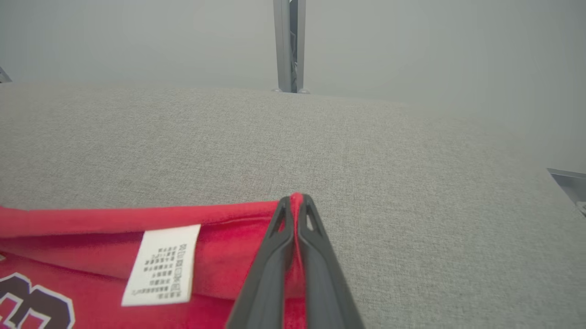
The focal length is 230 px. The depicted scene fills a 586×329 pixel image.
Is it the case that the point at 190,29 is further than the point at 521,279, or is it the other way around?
the point at 190,29

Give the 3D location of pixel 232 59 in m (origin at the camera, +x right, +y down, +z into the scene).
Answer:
(-0.156, -0.325, 0.589)

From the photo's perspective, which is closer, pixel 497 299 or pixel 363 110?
pixel 497 299

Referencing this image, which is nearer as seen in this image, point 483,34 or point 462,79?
point 483,34

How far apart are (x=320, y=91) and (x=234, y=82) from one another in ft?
0.793

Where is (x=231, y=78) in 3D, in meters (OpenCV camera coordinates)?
(-0.168, -0.291, 0.625)

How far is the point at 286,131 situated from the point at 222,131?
0.072 metres

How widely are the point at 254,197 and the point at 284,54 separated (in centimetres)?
51.2

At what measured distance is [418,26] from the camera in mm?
473

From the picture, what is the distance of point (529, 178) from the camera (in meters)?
0.224

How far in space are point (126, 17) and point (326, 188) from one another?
2.337 feet

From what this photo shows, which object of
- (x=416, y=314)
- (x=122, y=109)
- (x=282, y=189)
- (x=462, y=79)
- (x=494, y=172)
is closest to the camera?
(x=416, y=314)

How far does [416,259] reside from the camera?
0.158 metres

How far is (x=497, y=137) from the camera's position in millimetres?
271

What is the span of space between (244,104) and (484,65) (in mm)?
559

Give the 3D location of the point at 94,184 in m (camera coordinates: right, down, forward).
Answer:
(-0.174, 0.001, 0.195)

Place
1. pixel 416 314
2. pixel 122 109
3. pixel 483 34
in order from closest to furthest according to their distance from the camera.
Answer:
pixel 416 314 < pixel 122 109 < pixel 483 34

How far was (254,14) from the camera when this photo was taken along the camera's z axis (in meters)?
0.511

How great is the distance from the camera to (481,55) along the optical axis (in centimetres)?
48.4

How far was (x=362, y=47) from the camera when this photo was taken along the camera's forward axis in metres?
0.525

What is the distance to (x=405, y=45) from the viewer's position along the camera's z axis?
504mm

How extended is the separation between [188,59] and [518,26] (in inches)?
30.09

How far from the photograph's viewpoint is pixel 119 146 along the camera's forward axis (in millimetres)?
233
